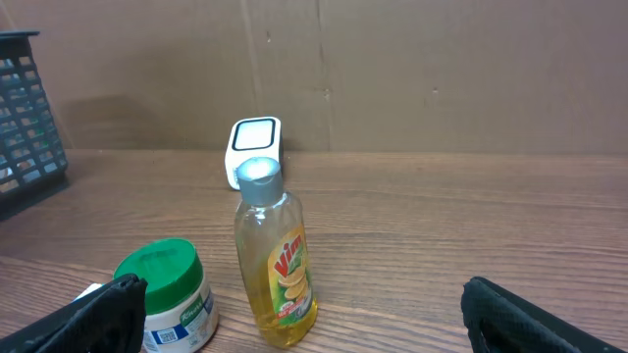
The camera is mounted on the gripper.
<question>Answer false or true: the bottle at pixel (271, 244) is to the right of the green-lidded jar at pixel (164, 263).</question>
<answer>true</answer>
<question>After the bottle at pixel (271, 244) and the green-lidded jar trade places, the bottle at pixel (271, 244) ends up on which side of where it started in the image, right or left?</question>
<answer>left</answer>
